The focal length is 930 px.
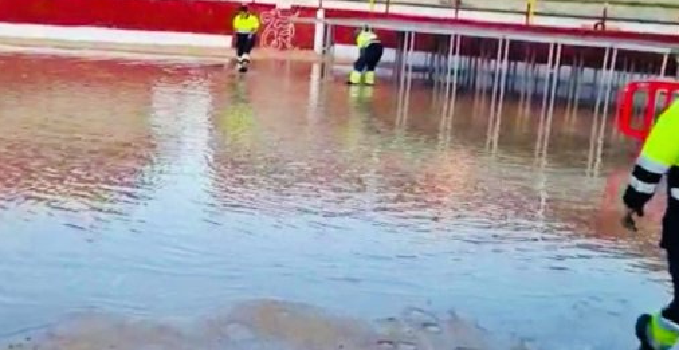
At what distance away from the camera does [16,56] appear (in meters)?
17.9

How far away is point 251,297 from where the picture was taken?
4.62m

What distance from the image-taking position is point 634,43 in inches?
625

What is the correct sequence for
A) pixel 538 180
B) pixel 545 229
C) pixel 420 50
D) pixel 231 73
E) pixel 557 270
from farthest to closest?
1. pixel 420 50
2. pixel 231 73
3. pixel 538 180
4. pixel 545 229
5. pixel 557 270

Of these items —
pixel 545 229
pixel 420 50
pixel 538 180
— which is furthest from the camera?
pixel 420 50

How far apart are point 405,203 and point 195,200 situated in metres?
1.59

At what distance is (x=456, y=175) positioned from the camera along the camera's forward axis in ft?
27.4

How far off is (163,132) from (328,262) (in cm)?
468

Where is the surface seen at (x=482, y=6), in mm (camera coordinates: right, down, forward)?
(3950, -4678, 25794)

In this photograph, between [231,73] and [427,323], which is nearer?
[427,323]

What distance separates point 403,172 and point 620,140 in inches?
181

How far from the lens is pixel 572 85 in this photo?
1933 centimetres

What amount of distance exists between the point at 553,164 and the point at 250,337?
235 inches

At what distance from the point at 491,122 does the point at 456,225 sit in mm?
6271

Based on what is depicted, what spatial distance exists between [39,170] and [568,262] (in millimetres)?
4066

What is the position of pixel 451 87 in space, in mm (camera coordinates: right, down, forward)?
(2156, -1680, 17948)

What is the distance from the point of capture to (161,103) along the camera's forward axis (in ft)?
39.2

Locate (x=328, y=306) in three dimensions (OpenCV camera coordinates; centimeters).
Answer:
(-6, 65, 458)

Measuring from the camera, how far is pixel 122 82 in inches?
568

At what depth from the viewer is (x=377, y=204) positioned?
6.94m

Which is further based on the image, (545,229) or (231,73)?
(231,73)

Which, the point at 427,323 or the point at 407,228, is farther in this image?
the point at 407,228

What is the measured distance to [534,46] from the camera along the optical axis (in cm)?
1981
